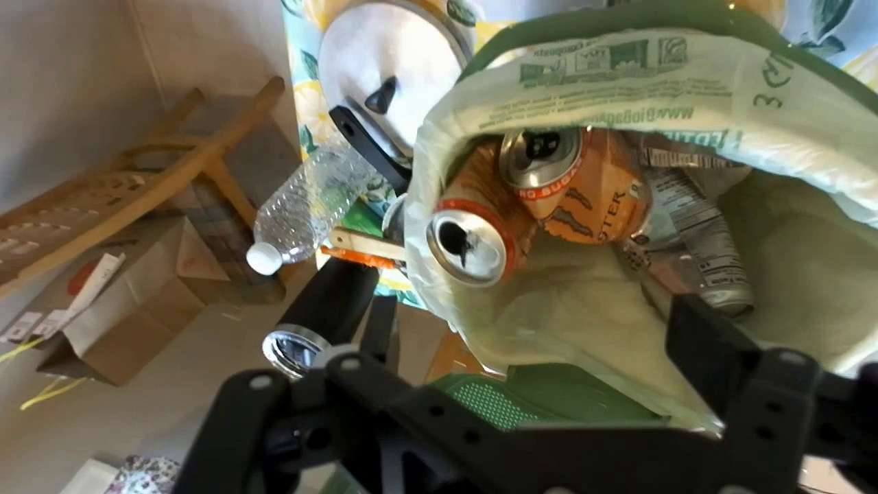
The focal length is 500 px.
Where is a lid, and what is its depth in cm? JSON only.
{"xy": [263, 256], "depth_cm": 44.0}
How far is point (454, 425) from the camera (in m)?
0.09
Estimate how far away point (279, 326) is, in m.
0.56
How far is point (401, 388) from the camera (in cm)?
10.3
